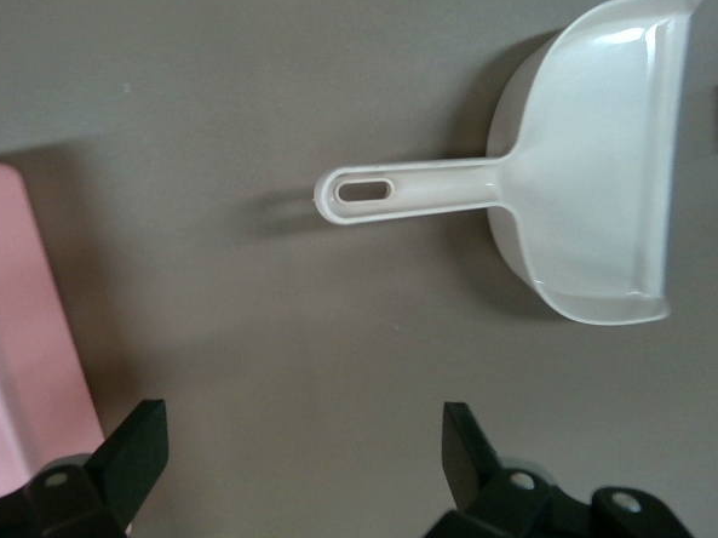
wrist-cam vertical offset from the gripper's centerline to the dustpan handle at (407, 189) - 88 mm up.
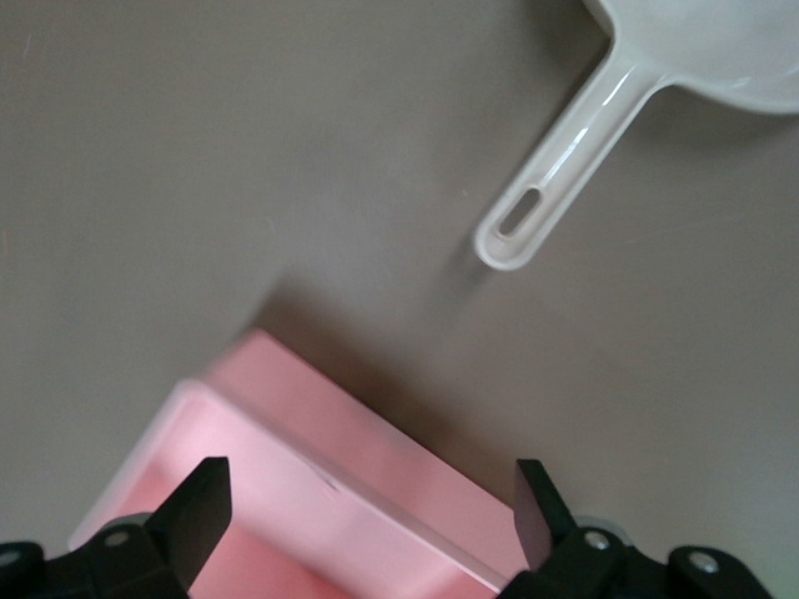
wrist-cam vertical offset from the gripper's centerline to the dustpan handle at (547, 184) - 124 mm up.
